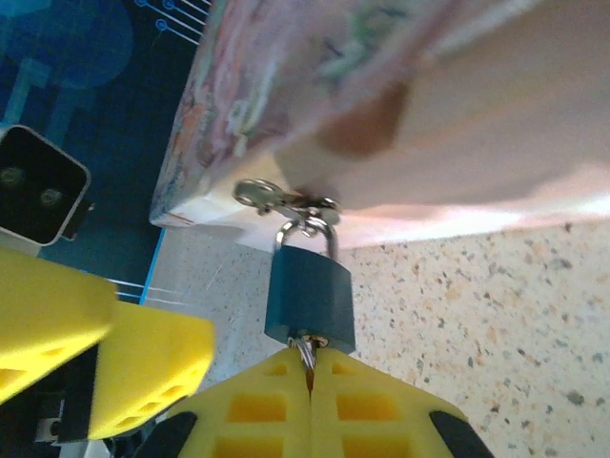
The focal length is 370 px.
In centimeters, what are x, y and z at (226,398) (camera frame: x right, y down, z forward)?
(-1.5, 3.1, 6.9)

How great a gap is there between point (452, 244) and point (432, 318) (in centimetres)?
2.9

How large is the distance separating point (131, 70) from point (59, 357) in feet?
2.063

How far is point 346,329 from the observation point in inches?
3.72

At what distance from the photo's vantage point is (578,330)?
10.2cm

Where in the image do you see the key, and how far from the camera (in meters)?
(305,351), 0.088 meters

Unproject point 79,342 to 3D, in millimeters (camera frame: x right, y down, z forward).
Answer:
(-57, 27, 92)

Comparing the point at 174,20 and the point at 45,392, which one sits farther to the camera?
the point at 174,20

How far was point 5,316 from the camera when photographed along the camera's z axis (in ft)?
0.279

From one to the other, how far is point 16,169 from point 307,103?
0.141 metres

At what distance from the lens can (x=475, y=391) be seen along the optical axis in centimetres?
12.1

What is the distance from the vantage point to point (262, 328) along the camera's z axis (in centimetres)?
24.5

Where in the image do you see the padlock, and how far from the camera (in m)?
(308, 301), 0.093 m

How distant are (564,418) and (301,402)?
0.079 metres

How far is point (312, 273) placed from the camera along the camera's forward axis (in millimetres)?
98

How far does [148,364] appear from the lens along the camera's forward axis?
14.8cm

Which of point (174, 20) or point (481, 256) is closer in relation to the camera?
point (481, 256)

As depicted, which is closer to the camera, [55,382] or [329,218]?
[329,218]

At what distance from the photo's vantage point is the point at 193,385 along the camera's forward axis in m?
0.157

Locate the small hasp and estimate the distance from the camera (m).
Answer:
(285,200), 0.125 m

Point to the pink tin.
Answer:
(400, 105)
